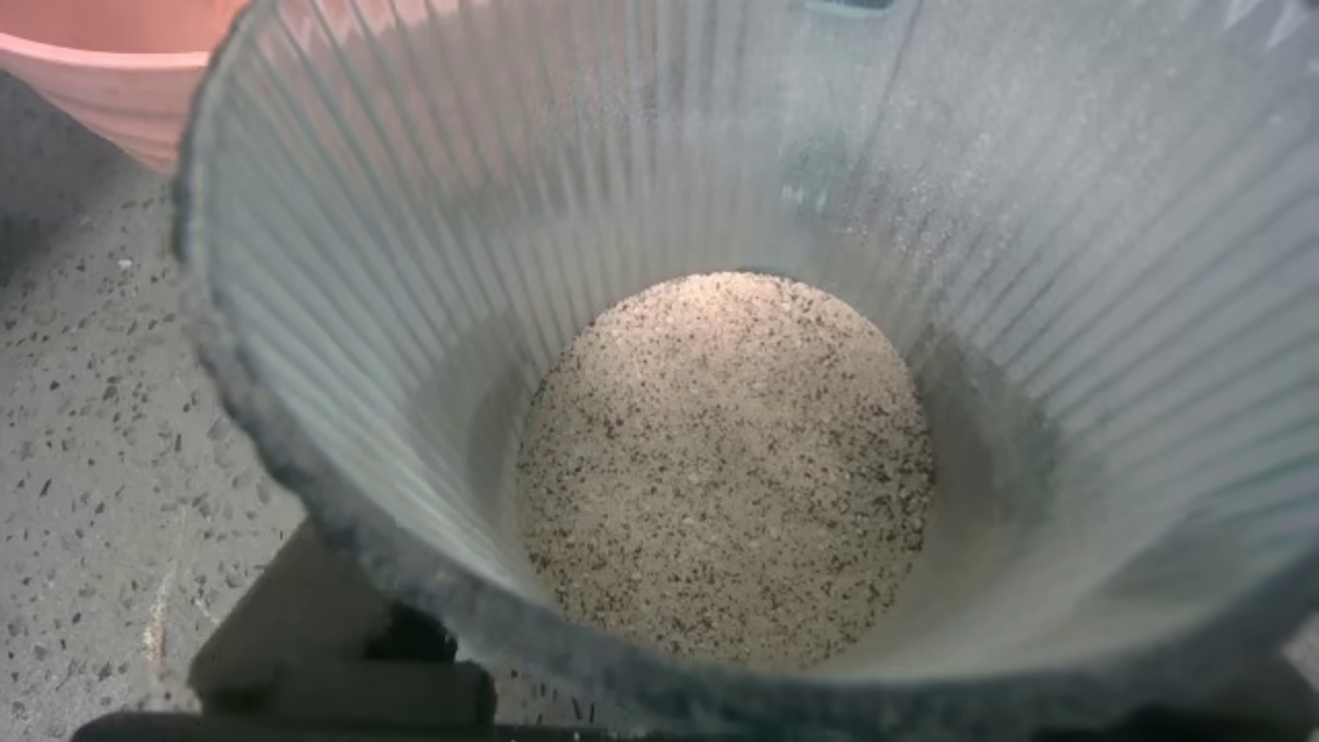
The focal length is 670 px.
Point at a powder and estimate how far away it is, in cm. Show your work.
Position in the image: (726, 481)
Edges: (527, 427), (926, 504)
Size in pixels = sqrt((926 - 527)^2 + (504 - 427)^2) = 406 px
True size ≈ 8.6 cm
Depth = focal length * true size / size in pixels = 670 * 8.6 / 406 = 14.2 cm
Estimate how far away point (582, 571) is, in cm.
13.3
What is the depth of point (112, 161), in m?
0.20
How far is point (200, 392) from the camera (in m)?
0.16
